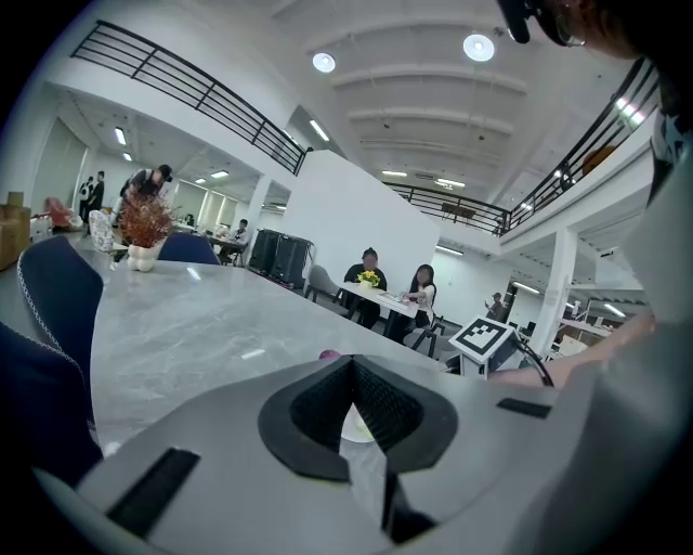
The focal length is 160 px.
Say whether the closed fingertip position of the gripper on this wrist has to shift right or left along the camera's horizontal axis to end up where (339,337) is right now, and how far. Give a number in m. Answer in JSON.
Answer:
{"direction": "left", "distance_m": 0.036}

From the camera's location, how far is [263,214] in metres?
6.721

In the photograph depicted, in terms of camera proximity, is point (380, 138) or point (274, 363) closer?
point (274, 363)

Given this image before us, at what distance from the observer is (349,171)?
3335 mm

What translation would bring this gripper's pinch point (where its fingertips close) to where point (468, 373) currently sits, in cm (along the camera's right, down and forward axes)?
(13.1, 6.1, 3.9)

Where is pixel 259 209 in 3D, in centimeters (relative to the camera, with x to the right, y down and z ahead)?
(-206.3, -151.7, 336.6)

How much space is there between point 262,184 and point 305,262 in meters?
2.163

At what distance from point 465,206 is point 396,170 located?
3.949 m

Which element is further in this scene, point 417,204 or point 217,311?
point 417,204

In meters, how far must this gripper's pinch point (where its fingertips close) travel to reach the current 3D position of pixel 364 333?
0.466

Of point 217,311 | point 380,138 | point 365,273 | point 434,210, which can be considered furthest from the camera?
point 380,138

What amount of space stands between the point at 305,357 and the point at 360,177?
3711 millimetres

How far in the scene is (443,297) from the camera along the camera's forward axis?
189.69 inches

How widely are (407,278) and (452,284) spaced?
2.933m

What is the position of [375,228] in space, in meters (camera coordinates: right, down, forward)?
(0.508, -0.910, 3.064)

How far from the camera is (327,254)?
341.2cm

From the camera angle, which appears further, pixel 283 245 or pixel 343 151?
pixel 343 151

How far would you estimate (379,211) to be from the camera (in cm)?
303.9

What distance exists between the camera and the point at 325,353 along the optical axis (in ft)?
0.959

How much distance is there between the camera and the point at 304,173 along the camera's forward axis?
386.8cm

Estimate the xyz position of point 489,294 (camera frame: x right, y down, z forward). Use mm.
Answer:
(4511, 605, 4277)

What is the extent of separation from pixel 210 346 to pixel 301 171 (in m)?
4.832

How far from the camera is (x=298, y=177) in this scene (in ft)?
12.976

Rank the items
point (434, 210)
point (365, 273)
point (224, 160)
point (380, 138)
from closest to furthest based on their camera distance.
point (365, 273), point (224, 160), point (434, 210), point (380, 138)

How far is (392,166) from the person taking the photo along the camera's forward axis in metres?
6.385

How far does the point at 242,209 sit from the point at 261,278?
7.088 metres

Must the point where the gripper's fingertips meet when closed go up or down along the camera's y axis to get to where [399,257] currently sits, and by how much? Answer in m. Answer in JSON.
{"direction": "up", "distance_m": 0.382}
